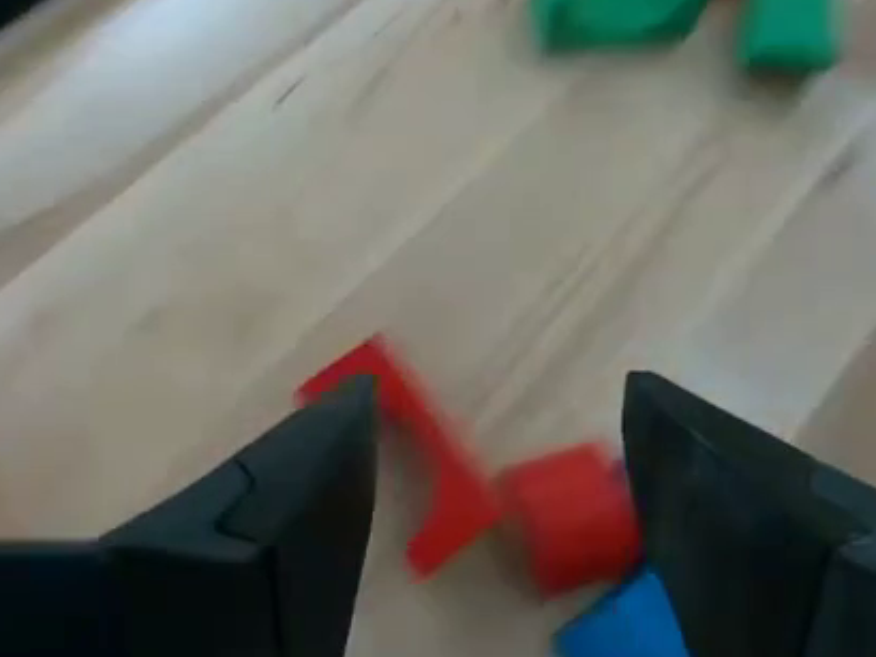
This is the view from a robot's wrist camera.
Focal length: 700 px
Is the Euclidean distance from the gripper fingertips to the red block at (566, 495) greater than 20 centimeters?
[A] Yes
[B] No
B

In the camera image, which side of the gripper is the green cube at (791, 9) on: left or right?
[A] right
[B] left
A

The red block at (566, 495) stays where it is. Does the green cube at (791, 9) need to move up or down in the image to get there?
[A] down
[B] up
A

